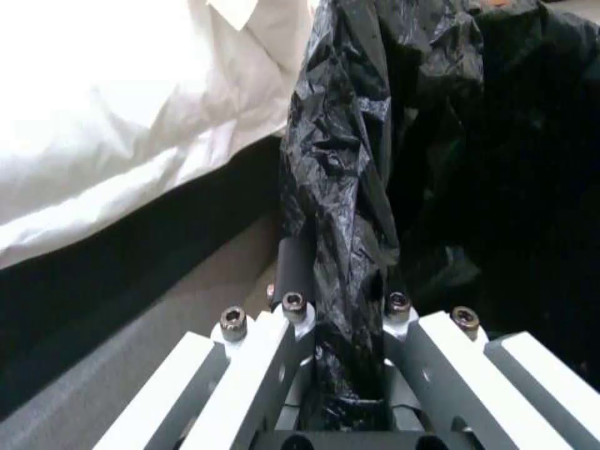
- farther from lens, the point at (401,65) or the point at (202,63): the point at (202,63)
- extra depth of the point at (108,251) over the point at (552,18): 19.7 centimeters
- the point at (260,30) range from camera: 40.0 centimeters
- distance from camera to the point at (132,231): 37.1 centimeters
